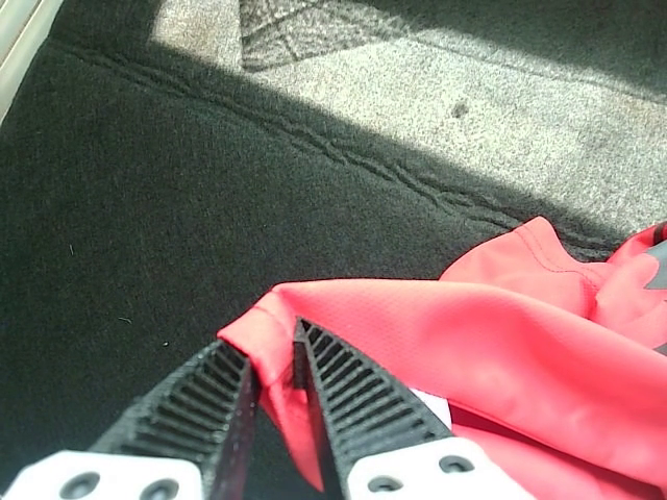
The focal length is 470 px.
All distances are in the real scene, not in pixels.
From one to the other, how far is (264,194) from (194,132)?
7.3cm

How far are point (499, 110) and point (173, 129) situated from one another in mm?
220

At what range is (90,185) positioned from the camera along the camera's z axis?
348 millimetres

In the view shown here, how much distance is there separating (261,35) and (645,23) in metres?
0.241

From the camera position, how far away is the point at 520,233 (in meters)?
0.268

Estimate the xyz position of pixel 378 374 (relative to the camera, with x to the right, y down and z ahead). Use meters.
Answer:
(0.012, 0.028, 0.102)

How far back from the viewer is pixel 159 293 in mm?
317

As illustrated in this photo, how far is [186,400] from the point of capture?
0.304 ft

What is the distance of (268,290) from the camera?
300 millimetres

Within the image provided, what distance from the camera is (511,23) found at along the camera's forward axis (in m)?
0.295

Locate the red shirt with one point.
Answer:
(490, 343)

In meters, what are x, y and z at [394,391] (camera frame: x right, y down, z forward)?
(0.015, 0.030, 0.097)

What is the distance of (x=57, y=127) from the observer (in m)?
0.367

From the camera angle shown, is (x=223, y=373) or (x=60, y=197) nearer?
(x=223, y=373)

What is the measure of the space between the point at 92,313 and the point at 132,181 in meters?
0.095

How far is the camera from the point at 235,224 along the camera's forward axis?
0.314m
